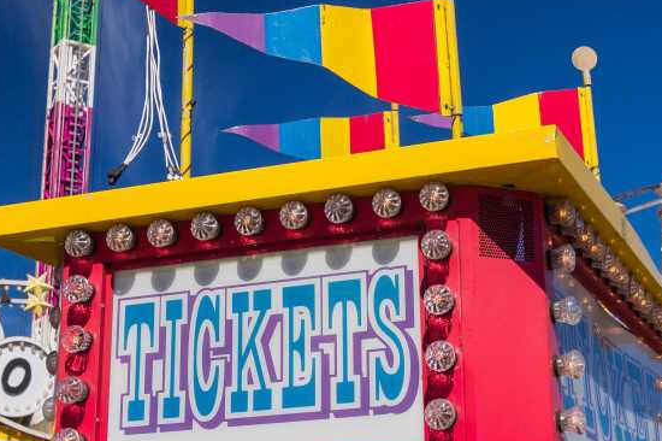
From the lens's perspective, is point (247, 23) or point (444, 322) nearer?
point (444, 322)

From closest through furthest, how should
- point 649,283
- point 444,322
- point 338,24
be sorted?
point 444,322
point 338,24
point 649,283

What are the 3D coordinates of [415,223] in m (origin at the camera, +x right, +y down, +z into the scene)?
(0.69, 0.03, 9.94)

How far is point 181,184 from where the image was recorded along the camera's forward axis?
1074 cm

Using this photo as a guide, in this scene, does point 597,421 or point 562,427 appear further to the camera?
point 597,421

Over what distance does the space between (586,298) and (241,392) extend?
3.58 metres

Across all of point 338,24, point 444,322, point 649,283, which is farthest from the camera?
point 649,283

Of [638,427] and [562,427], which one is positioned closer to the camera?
[562,427]

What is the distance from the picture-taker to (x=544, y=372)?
9.59 m

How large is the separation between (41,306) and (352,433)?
20.1 metres

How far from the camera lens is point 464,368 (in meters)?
9.40

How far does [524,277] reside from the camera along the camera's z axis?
32.2 ft

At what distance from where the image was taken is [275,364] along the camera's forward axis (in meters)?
10.3

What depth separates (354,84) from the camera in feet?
37.1

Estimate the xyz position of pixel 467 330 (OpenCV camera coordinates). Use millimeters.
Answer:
(1060, 855, 9488)

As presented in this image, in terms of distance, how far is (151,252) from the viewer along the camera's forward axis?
11.0 metres

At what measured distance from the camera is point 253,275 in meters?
10.6

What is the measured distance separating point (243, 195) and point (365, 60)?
1928 millimetres

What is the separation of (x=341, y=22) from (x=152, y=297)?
10.0 feet

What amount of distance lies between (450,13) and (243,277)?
309 cm

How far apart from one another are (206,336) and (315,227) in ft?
4.44

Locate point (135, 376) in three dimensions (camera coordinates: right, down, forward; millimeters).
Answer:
(-1692, 1350, 10901)

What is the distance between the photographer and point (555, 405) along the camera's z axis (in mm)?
9724
